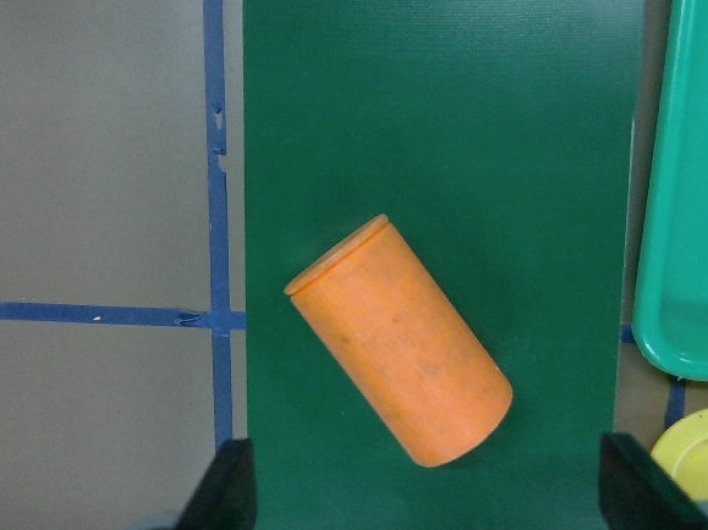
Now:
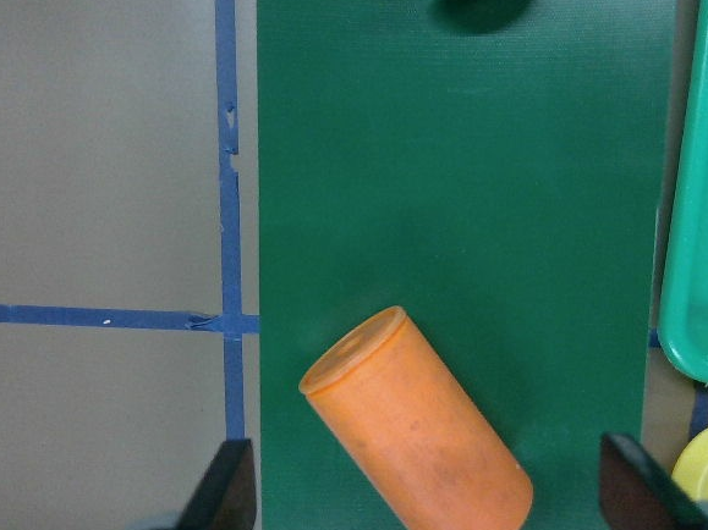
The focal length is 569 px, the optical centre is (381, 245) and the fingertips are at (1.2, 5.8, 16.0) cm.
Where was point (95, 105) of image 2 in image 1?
[86, 106]
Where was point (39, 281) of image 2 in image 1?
[30, 278]
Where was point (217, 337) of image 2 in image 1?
[205, 334]
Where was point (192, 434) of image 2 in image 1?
[182, 428]
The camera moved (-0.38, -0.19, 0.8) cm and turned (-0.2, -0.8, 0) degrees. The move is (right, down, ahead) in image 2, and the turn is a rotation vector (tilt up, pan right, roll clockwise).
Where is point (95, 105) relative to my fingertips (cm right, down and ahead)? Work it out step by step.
Same point in image 1: (86, 106)
Lens distortion: small
Corrected for the turn = (86, 106) rotated by (0.2, 0.8, 0) degrees = (96, 105)
Shift in x = 96 - 95 = 1 px, too small to triangulate
Depth: about 28.7 cm
Right of the camera = (x - centre x) * depth / focal length = (95 - 381) * 28.7 / 569 = -14.4 cm
Down from the camera = (y - centre y) * depth / focal length = (105 - 245) * 28.7 / 569 = -7.1 cm
From the fingertips = (right, down, depth) - fingertips = (-14.4, -7.1, 28.7) - (1.2, 5.8, 16.0) = (-15.6, -12.9, 12.7) cm
Between the fingers? no
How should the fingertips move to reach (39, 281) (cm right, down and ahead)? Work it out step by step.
Same point in image 1: (30, 278)
Lens distortion: small
Corrected for the turn = (30, 278) rotated by (0.2, 0.8, 0) degrees = (41, 276)
Shift in y = 276 - 281 = -5 px, too small to triangulate
Depth: about 30.1 cm
Right of the camera = (x - centre x) * depth / focal length = (39 - 381) * 30.1 / 569 = -18.1 cm
Down from the camera = (y - centre y) * depth / focal length = (281 - 245) * 30.1 / 569 = 1.9 cm
From the fingertips = (right, down, depth) - fingertips = (-18.1, 1.9, 30.1) - (1.2, 5.8, 16.0) = (-19.3, -3.9, 14.1) cm
Between the fingers? no
